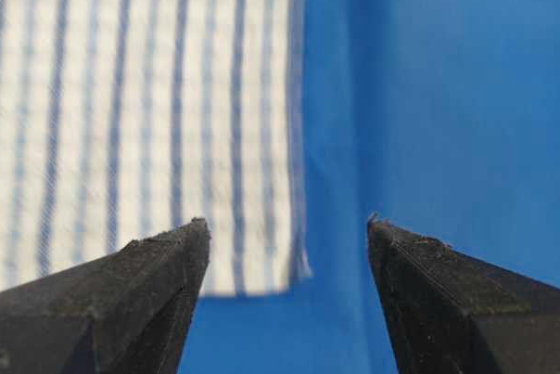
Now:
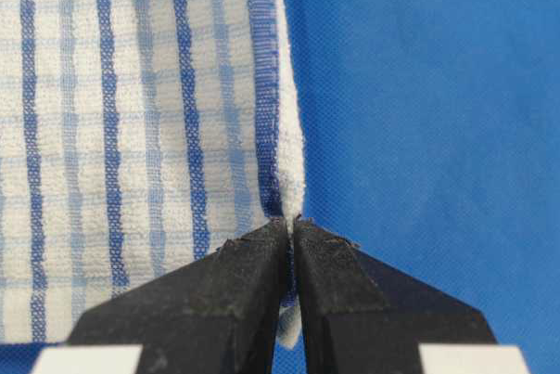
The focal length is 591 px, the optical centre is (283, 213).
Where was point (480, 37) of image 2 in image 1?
[497, 135]
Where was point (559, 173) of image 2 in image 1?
[555, 239]
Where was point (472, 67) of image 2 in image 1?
[491, 156]
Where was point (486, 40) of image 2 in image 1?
[501, 137]
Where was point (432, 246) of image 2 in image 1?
hidden
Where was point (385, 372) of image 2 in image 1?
on the gripper
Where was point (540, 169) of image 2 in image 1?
[541, 235]
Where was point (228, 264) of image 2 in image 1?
on the gripper
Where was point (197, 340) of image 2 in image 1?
on the gripper
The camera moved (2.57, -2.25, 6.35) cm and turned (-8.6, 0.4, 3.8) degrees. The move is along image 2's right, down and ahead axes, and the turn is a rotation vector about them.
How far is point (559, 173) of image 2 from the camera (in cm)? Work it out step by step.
Match in image 1: (555, 239)
Lens distortion: small
Corrected for the turn = (555, 239) rotated by (8.6, -0.4, -3.8) degrees = (550, 132)
Disparity in y = 132 - 173 = -41 px
Pixels from centre = 132 - 213 = -81 px
Depth = (focal length * move down - pixels from centre * move ahead) / disparity = (591 * (-2.25) - (-81) * 6.35) / (-41) = (-1329.75 - (-514.35)) / (-41) = -815.4 / (-41) = 19.9 cm
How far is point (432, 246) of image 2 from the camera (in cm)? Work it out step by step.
Match in image 1: hidden, so can't triangulate
Estimated depth: about 19.7 cm
